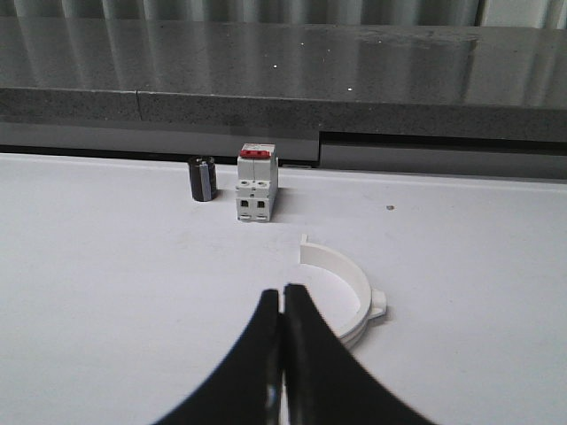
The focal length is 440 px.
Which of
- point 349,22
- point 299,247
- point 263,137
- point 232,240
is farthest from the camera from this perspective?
point 349,22

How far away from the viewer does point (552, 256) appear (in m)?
0.41

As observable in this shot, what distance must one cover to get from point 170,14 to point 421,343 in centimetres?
105.4

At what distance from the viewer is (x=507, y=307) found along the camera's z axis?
35.3 centimetres

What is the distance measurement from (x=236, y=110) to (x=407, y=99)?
0.671 ft

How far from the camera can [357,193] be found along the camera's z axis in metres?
0.52

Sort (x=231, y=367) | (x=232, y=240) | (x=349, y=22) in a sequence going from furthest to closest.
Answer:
(x=349, y=22) → (x=232, y=240) → (x=231, y=367)

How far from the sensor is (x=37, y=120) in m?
0.59

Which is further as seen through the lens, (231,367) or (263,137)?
(263,137)

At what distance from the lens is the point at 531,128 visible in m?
0.50

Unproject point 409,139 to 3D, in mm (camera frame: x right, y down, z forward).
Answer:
(163, -79, 554)

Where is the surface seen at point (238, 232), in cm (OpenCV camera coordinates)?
(-4.3, 3.1, 44.9)

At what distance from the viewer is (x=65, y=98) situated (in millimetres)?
562

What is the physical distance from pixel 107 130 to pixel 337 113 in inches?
12.09

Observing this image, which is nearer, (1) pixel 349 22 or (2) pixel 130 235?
(2) pixel 130 235

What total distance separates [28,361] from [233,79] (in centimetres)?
41.8

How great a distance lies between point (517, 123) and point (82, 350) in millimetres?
488

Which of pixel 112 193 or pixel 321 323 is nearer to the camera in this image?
pixel 321 323

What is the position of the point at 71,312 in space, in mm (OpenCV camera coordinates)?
(-168, 88, 353)

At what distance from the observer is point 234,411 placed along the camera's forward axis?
2.49 inches

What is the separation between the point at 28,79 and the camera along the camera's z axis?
0.60 meters

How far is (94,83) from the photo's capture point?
22.75 inches

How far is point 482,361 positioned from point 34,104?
1.919 ft
